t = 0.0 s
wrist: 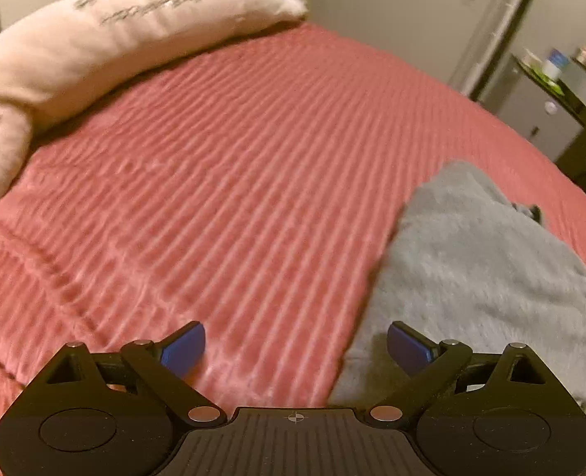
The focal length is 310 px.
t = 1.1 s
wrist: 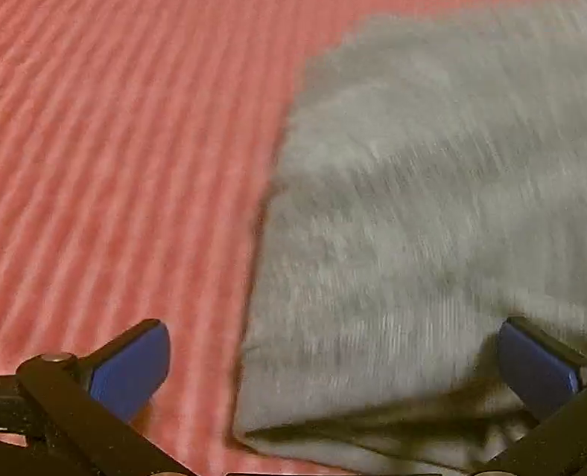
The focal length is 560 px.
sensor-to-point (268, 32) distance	330 mm
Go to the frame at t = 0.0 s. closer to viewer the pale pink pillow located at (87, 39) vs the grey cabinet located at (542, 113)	The pale pink pillow
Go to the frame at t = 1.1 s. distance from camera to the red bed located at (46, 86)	258 mm
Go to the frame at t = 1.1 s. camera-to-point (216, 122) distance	278 mm
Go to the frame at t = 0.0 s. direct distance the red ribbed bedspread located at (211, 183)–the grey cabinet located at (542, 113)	1470 mm
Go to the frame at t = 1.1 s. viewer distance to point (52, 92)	258 mm
